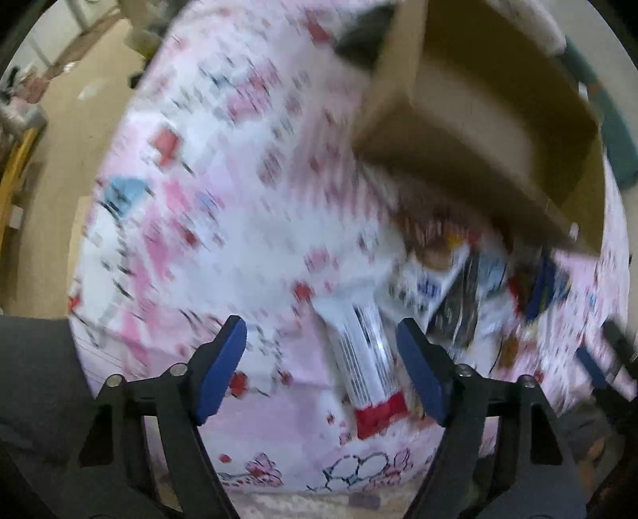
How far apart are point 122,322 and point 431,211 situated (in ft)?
0.831

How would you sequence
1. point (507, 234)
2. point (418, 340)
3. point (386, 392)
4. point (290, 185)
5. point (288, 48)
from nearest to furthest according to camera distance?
point (418, 340) → point (386, 392) → point (290, 185) → point (288, 48) → point (507, 234)

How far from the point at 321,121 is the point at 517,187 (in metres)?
0.153

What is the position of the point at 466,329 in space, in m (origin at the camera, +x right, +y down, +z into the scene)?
(0.113, 0.057, 0.160)

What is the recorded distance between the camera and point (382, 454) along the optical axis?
0.143m

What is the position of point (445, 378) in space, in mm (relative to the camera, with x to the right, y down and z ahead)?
(41, 40, 65)

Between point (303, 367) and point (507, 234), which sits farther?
point (507, 234)

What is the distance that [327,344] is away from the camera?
155 mm

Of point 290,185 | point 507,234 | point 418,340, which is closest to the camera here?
point 418,340

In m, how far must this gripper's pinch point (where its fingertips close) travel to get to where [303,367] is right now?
0.043

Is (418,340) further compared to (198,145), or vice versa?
(198,145)

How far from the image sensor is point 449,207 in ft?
0.632

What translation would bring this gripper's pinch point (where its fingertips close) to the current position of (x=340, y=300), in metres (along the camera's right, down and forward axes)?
(0.014, -0.006, 0.030)

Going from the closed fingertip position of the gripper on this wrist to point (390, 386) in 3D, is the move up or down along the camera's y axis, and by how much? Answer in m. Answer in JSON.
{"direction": "down", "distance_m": 0.052}

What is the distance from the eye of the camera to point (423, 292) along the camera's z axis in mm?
152

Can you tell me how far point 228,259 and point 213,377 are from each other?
0.092 metres

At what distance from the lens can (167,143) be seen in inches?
6.07

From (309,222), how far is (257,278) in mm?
51

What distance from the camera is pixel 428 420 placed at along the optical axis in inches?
6.11

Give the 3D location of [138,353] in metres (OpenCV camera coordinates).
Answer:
(-0.126, 0.068, 0.126)

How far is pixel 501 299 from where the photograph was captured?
176 millimetres

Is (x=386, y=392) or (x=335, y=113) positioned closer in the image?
(x=386, y=392)

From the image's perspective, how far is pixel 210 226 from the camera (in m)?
0.151

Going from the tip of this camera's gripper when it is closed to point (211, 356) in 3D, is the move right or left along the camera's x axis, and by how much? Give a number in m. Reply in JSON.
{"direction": "left", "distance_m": 0.039}

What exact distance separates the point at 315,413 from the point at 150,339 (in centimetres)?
12.3

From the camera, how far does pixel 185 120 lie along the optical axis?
0.159m

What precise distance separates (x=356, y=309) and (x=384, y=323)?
0.074 ft
